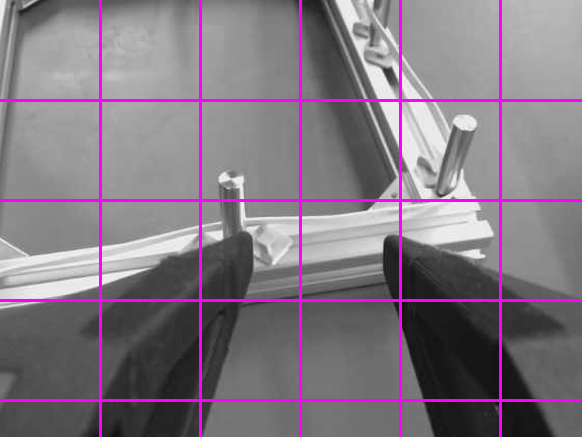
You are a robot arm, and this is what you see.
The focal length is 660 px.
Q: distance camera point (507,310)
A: Roughly 9.3 centimeters.
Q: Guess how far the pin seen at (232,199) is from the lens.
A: Roughly 31.1 centimeters.
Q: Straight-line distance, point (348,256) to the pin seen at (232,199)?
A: Roughly 7.4 centimeters.
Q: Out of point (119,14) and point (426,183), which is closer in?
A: Point (426,183).
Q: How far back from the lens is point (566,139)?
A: Roughly 45.6 centimeters.
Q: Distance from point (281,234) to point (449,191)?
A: Roughly 10.1 centimeters.
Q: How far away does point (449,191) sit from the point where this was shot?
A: Roughly 37.6 centimeters.
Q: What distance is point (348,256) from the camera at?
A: Roughly 34.7 centimeters.
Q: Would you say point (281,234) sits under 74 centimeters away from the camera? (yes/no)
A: Yes.
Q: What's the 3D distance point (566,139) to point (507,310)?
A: Roughly 40.3 centimeters.
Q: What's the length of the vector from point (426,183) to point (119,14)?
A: Roughly 30.7 centimeters.
